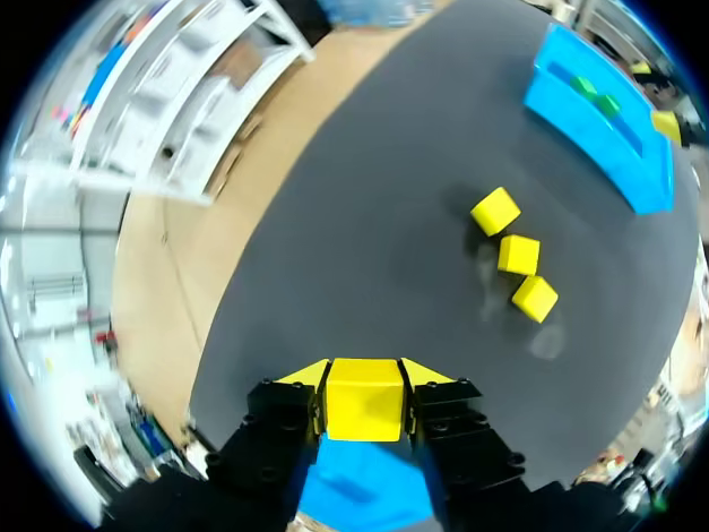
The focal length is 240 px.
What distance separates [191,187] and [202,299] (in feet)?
2.242

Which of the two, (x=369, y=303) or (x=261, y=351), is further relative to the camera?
(x=261, y=351)

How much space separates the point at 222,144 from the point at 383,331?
134.6 cm

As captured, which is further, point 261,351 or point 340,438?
point 261,351

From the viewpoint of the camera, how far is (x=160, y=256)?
4.629 feet

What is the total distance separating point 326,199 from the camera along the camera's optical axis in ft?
0.813

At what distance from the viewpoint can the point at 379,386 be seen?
0.089 metres

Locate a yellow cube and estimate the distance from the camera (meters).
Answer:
(364, 399), 0.090 meters

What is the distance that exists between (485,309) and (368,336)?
12.3cm

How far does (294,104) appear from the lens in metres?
1.082

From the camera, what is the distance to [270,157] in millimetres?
1121

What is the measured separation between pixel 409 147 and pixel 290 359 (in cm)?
27.5

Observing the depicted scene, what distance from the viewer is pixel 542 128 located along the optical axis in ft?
0.583

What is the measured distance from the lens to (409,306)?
227mm

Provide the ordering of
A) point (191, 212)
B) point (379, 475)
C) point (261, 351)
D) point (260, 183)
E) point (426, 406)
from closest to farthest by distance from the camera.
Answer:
point (426, 406), point (379, 475), point (261, 351), point (260, 183), point (191, 212)

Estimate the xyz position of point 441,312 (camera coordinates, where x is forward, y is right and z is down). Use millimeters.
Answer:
(218, 85, 46)

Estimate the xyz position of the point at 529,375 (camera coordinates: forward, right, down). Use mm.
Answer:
(189, 192, 120)

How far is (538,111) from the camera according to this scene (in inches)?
6.58
